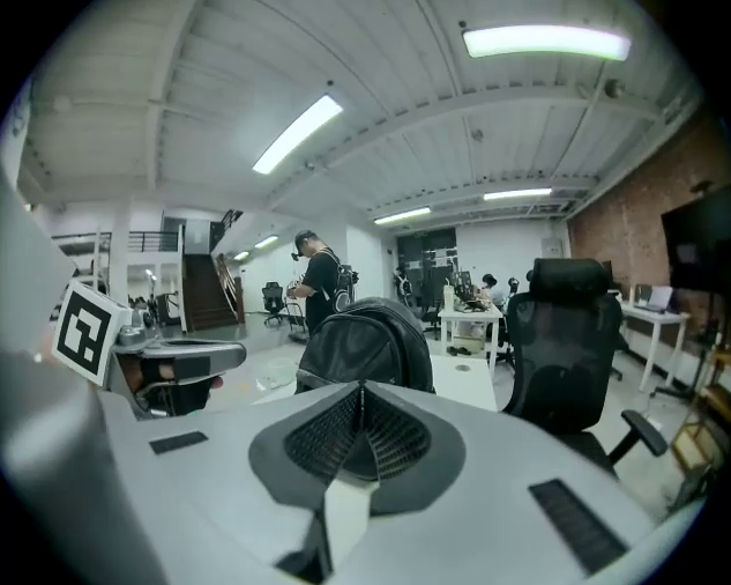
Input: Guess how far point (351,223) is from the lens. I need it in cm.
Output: It's about 348.8 centimetres away.
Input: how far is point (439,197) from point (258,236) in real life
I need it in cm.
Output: The distance is about 479.3 centimetres.
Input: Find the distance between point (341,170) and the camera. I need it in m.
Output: I'd estimate 2.320 metres.
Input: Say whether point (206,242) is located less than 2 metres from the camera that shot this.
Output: No.
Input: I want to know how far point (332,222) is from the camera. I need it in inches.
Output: I'd estimate 137.7 inches.
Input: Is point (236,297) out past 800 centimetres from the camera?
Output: No.
